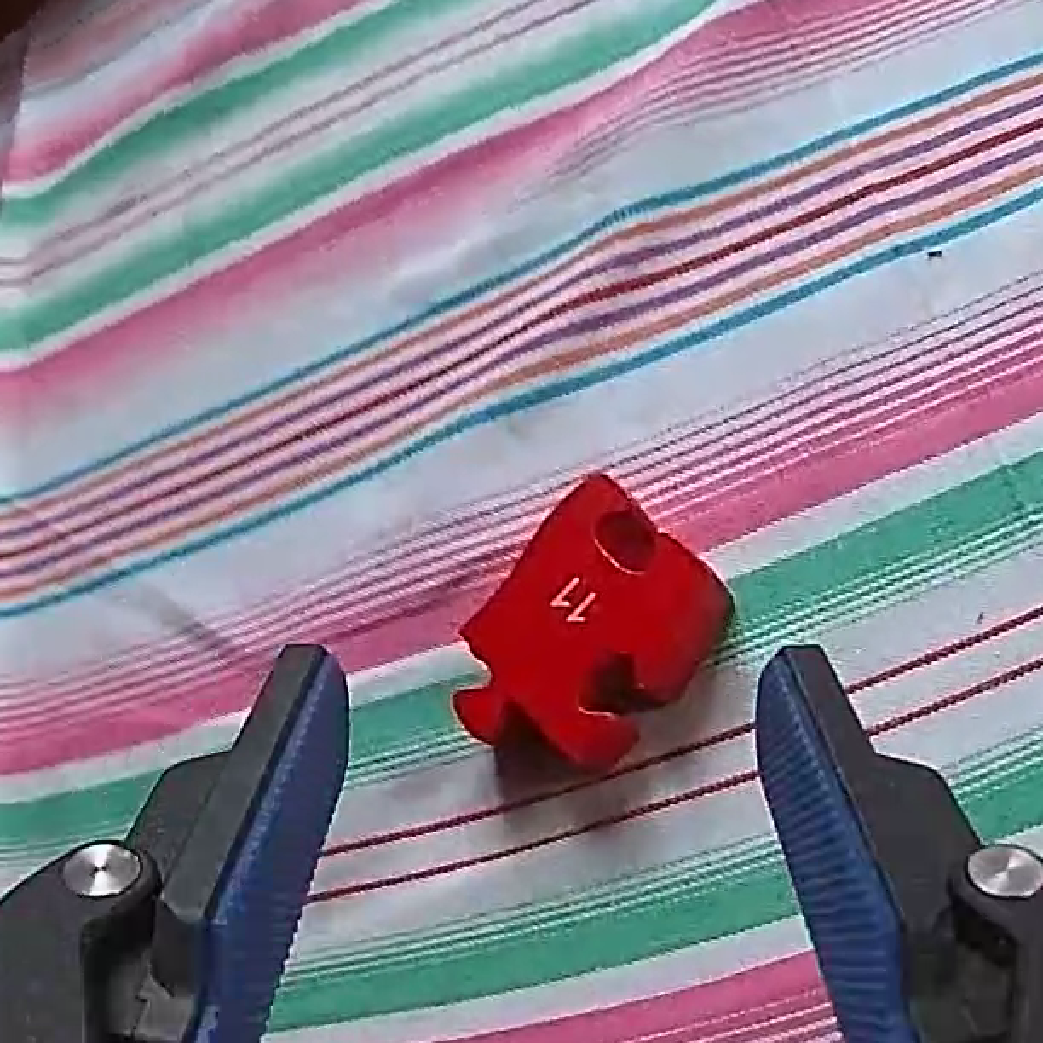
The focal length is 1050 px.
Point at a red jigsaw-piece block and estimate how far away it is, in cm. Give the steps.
Position in the image: (605, 617)
Endpoints: (504, 578), (667, 703)
Size in the image = √((667 - 504)² + (703 - 578)²) = 205 px
Real size ≈ 3.3 cm
Depth = focal length × real size / size in the image = 1050 × 3.3 / 205 = 16.9 cm
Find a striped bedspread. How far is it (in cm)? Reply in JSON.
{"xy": [871, 72], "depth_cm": 20.5}
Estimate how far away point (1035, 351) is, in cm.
16.8
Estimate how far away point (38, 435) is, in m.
0.246
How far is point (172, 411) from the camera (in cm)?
23.3
